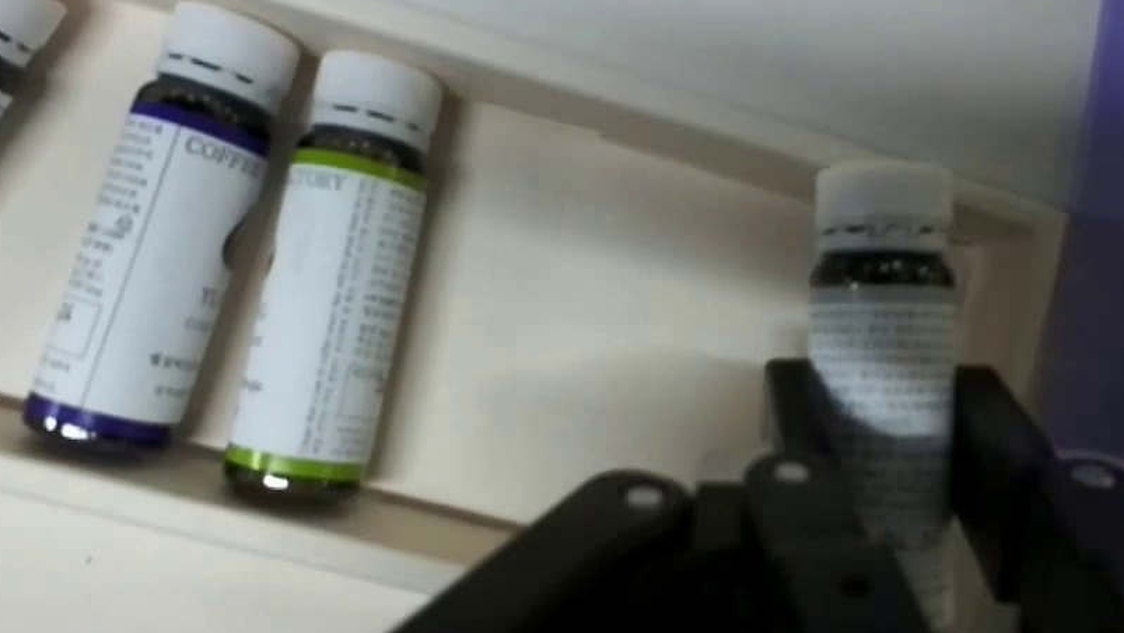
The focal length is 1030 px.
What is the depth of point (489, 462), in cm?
19.9
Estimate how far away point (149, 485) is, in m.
0.17
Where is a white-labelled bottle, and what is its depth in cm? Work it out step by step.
Location: (886, 335)
Endpoints: (828, 394), (952, 399)
Span in the image = sqrt((952 - 828)^2 + (399 - 394)^2) = 124 px
Physical span: about 1.9 cm
Distance from the camera = focal length * physical span / span in the image = 1030 * 1.9 / 124 = 15.8 cm
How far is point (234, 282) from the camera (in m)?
0.19
